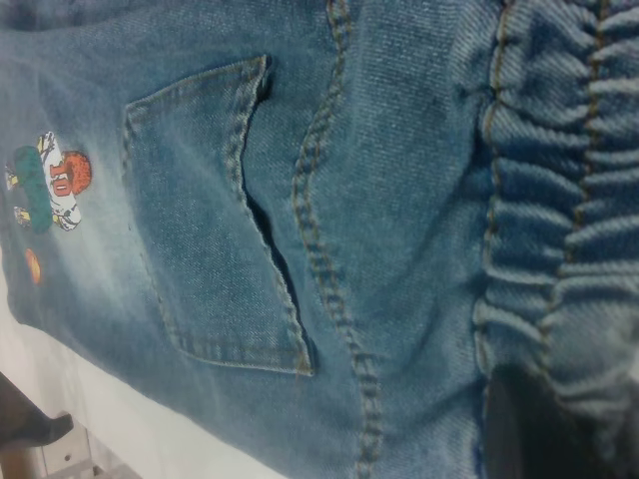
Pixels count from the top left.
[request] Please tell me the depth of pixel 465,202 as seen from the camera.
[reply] 0.14 metres
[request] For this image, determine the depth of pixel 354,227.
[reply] 0.16 metres
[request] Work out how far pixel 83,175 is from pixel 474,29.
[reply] 0.26 metres
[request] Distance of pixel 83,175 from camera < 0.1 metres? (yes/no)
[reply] no
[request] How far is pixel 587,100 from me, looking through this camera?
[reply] 0.12 metres
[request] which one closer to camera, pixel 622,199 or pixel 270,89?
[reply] pixel 622,199
